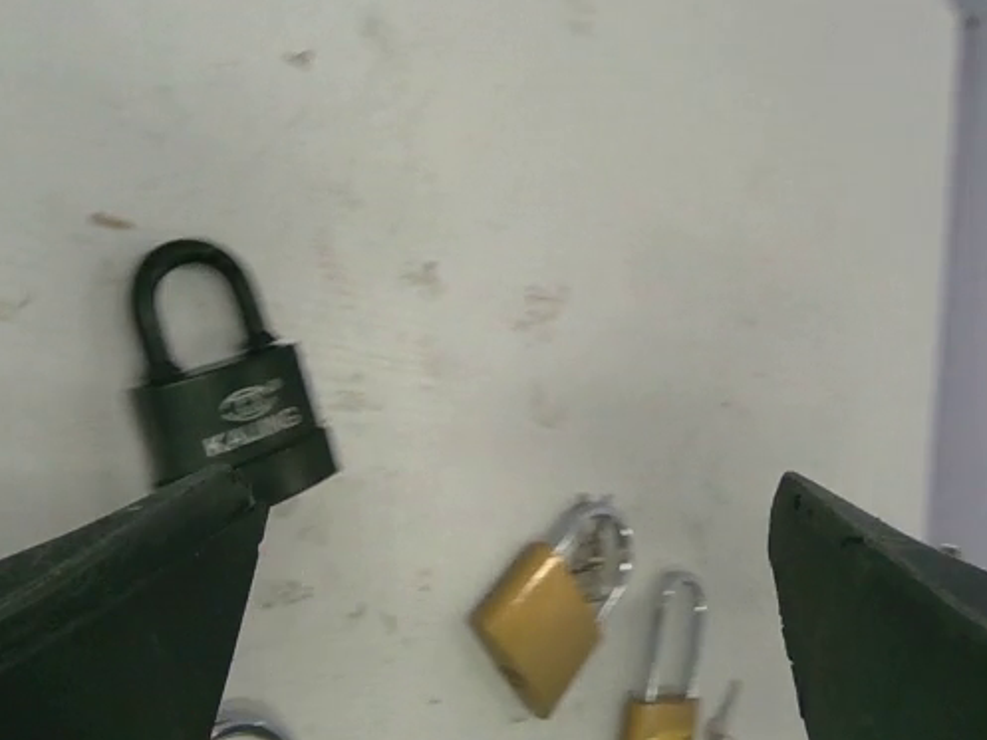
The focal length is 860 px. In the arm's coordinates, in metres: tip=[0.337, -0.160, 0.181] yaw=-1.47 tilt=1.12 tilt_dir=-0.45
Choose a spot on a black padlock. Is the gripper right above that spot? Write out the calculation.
Black padlock: at (221, 411)
Spot straight below the gripper: (118, 434)
Gap right in the picture ≈ 0.021 m
Gap up in the picture ≈ 0.008 m
Picture right, in the arm's axes = (cos(yaw), sin(yaw)) = (cos(-1.47), sin(-1.47)) = (0.101, -0.995)
Picture up, in the arm's axes = (-sin(yaw), cos(yaw)) = (0.995, 0.101)
Move = gap right × picture right + gap up × picture up = 0.021 × (0.101, -0.995) + 0.008 × (0.995, 0.101) = (0.010, -0.020) m
Target = tip + move = (0.337, -0.160) + (0.010, -0.020) = (0.347, -0.180) m
Distance to move = √(0.010² + (-0.020)²) = 0.022 m
Lined up (within 0.02 m)? 0.022 ≥ 0.02, so no
